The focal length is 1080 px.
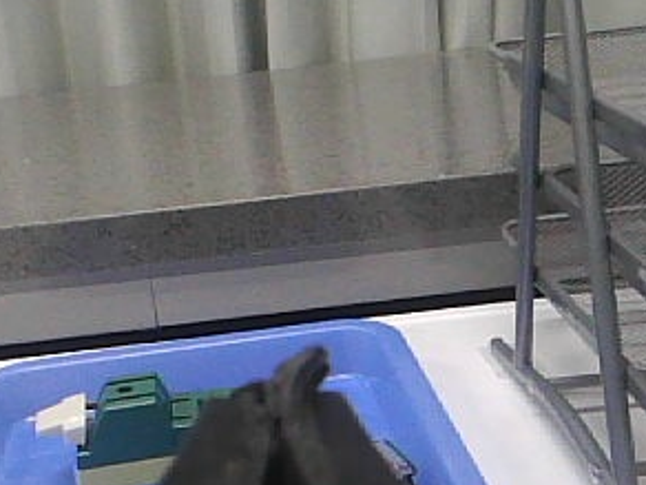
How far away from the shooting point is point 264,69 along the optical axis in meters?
1.33

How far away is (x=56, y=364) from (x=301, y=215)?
0.642 ft

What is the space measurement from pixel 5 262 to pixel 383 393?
0.933ft

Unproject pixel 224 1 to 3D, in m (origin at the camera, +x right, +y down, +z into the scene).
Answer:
(-0.116, -0.284, 1.267)

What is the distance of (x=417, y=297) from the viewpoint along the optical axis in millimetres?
784

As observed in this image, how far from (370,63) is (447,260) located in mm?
558

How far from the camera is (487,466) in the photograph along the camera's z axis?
0.57m

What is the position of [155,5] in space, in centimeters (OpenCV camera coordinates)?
(-20.2, -28.7, 130.0)

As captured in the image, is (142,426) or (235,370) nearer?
(142,426)

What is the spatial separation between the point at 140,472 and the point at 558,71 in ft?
0.96

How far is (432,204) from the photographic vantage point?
0.75m

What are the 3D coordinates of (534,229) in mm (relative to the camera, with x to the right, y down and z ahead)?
(114, -7, 595)

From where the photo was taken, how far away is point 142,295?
76.2cm

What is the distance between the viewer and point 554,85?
0.53 m

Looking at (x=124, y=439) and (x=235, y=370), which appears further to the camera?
(x=235, y=370)

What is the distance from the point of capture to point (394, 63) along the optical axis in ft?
4.16

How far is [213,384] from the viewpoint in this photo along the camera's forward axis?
2.190ft

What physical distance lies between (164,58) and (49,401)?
0.74 m

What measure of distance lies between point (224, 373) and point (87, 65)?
738 millimetres

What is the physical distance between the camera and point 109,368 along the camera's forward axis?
2.166 ft
